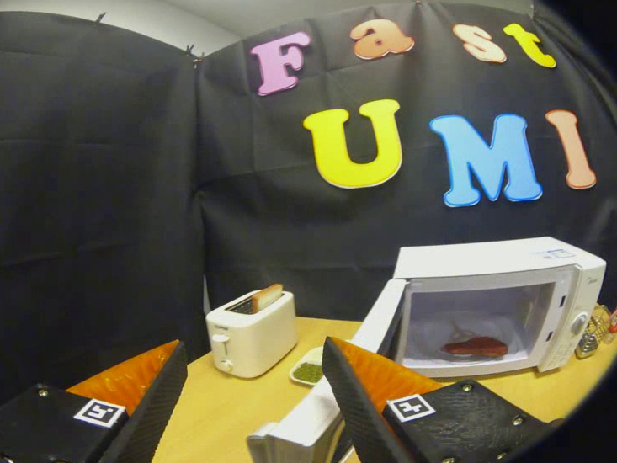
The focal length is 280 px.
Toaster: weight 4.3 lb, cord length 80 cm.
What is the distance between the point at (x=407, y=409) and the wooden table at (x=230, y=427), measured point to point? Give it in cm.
39.9

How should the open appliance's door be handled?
Swing it gently on its hinge

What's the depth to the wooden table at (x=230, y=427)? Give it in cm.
31.3

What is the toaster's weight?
4.3 lb

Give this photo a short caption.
Robot gripper facing a toaster and open microwave

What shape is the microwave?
The microwave is a rectangular box.

